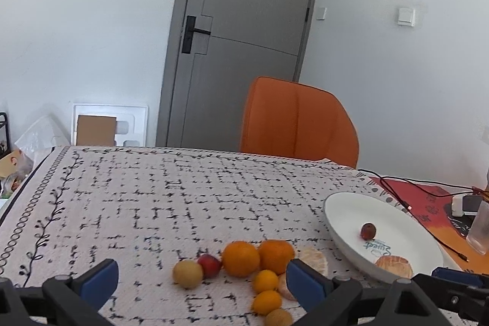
depth check: moving the white plate at pixel (399, 235) to the rack at pixel (0, 120), does it go closer to the camera or farther from it?
[a] closer
[b] farther

b

Is the 0.056 metres opening of the gripper too small for the orange at pixel (241, 256)?
[a] Yes
[b] No

b

When the orange at pixel (241, 256) is moved to the rack at pixel (0, 120), does it go right or left in the photo?
[a] left
[b] right

a

